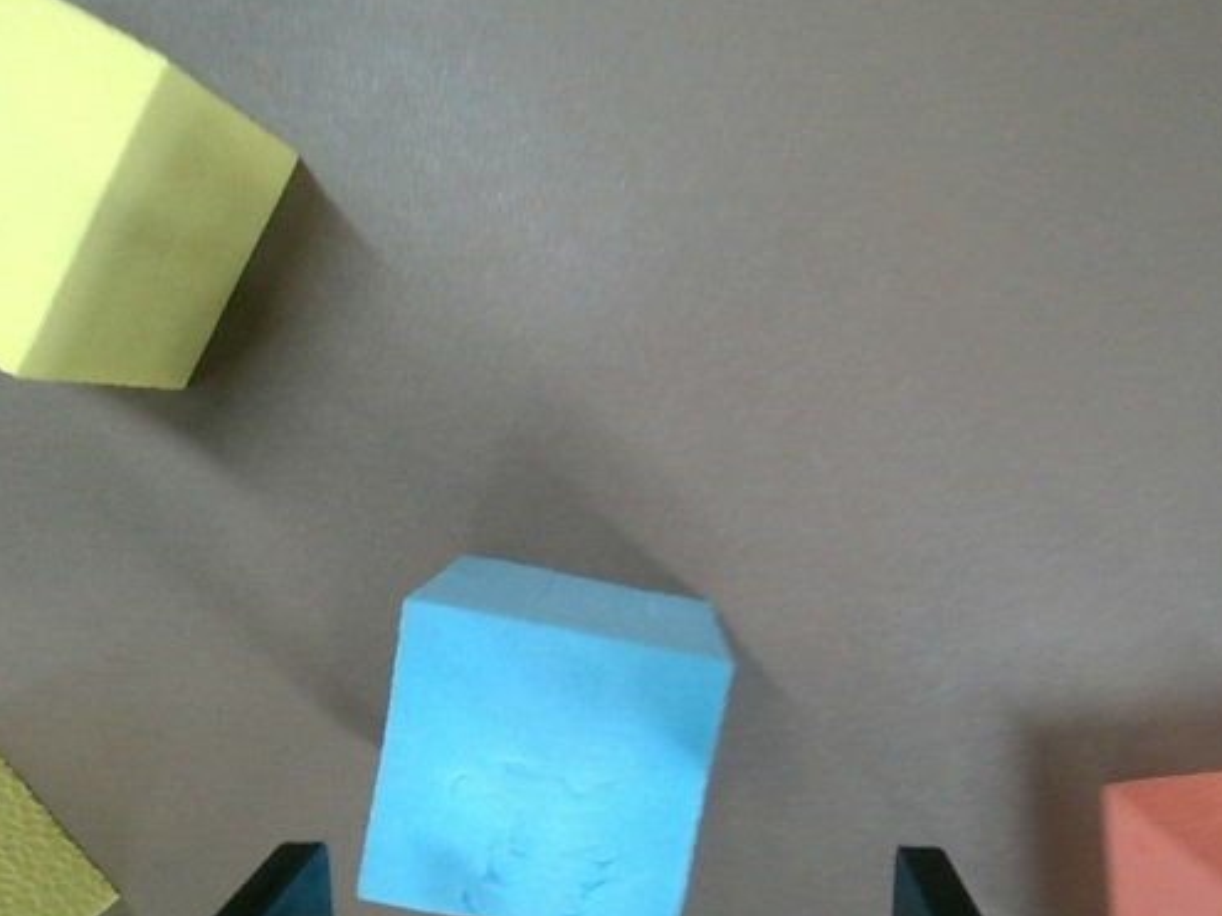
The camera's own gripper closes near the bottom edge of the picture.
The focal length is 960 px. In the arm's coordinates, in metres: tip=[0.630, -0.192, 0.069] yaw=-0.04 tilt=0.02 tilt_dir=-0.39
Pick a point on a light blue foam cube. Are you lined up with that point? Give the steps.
Light blue foam cube: pixel (544, 756)
Where the gripper would land: (615, 863)
Error right in the picture ≈ -0.012 m
Error up in the picture ≈ 0.022 m
Picture right, in the arm's axes = (cos(yaw), sin(yaw)) = (cos(-0.04), sin(-0.04)) = (0.999, -0.040)
Picture up, in the arm's axes = (-sin(yaw), cos(yaw)) = (0.040, 0.999)
Move = error right × picture right + error up × picture up = -0.012 × (0.999, -0.040) + 0.022 × (0.040, 0.999) = (-0.011, 0.022) m
New position = tip + move = (0.630, -0.192) + (-0.011, 0.022) = (0.619, -0.170) m
Distance to move = √((-0.011)² + 0.022²) = 0.025 m
Lined up (within 0.02 m)? 0.025 ≥ 0.02, so no
